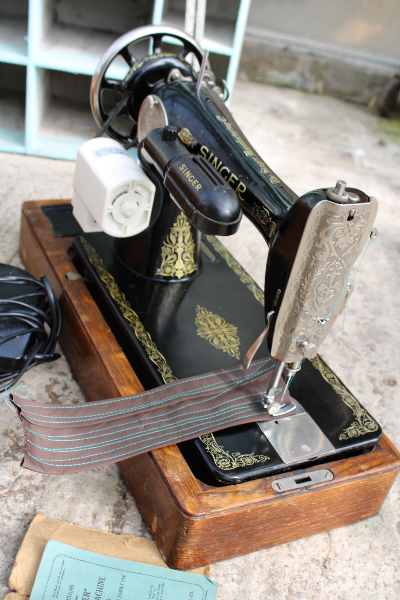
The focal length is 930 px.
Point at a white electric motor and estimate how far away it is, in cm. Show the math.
Location: (110, 190)
Edge pixels: (91, 140), (128, 236)
Size in the image = √((128 - 91)² + (236 - 140)²) = 103 px
Actual size ≈ 10.7 cm
Distance from the camera = focal length × actual size / size in the image = 930 × 10.7 / 103 = 96.6 cm
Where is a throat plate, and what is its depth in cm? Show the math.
Location: (297, 437)
Edge pixels: (257, 423), (334, 450)
Size in the image = √((334 - 257)² + (450 - 423)²) = 82 px
Actual size ≈ 7.7 cm
Distance from the camera = focal length × actual size / size in the image = 930 × 7.7 / 82 = 87.3 cm
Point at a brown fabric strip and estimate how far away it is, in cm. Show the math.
Location: (142, 419)
Edge pixels: (27, 446), (283, 386)
Size in the image = √((283 - 27)² + (446 - 386)²) = 263 px
Actual size ≈ 25.0 cm
Distance from the camera = focal length × actual size / size in the image = 930 × 25.0 / 263 = 88.4 cm
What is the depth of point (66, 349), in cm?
104.9
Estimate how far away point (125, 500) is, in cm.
90.5
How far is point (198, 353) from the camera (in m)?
0.952
